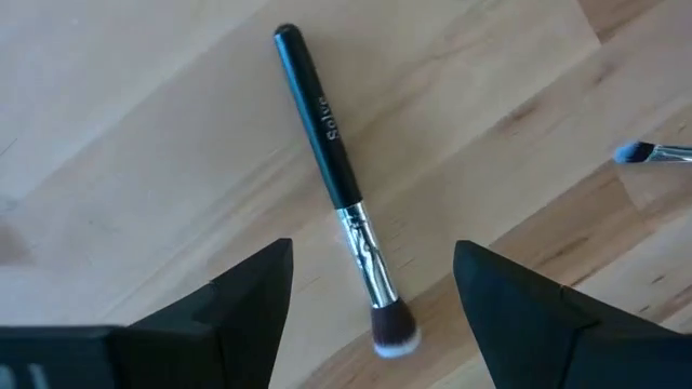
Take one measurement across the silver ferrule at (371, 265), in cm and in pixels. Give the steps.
Actual size ~ 4.5 cm
Opposite edges: (349, 206), (386, 304)
Size in pixels = sqrt((386 - 349)**2 + (304 - 206)**2) = 105 px
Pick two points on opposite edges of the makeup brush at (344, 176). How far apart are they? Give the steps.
Actual size ~ 13.9 cm
Opposite edges: (295, 26), (402, 355)
Size in pixels = sqrt((402 - 295)**2 + (355 - 26)**2) = 346 px
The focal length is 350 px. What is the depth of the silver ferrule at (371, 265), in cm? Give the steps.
Depth = focal length * actual size / size in pixels = 350 * 4.5 / 105 = 15.0 cm
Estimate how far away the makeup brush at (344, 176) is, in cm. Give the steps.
Depth = focal length * actual size / size in pixels = 350 * 13.9 / 346 = 14.1 cm
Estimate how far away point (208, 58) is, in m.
0.132
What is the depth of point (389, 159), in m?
0.145
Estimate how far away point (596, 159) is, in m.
0.151
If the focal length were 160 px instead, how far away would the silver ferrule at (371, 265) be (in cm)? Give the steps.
Depth = focal length * actual size / size in pixels = 160 * 4.5 / 105 = 6.9 cm
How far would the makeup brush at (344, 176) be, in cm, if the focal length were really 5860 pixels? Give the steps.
Depth = focal length * actual size / size in pixels = 5860 * 13.9 / 346 = 235.4 cm
